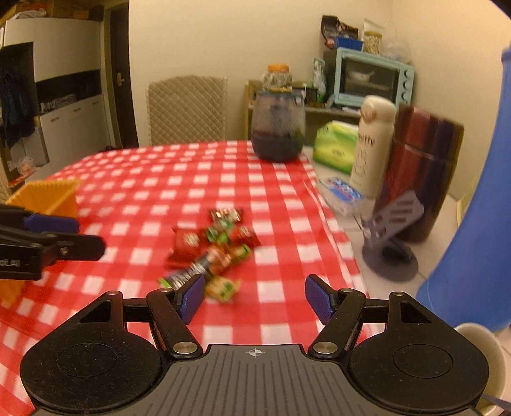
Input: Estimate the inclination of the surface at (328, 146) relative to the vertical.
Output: 25 deg
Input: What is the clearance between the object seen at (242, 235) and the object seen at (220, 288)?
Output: 55 mm
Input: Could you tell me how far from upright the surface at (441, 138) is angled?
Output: 5 deg
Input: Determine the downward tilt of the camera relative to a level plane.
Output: 33 deg
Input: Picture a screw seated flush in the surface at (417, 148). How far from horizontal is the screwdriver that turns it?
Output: 6 deg
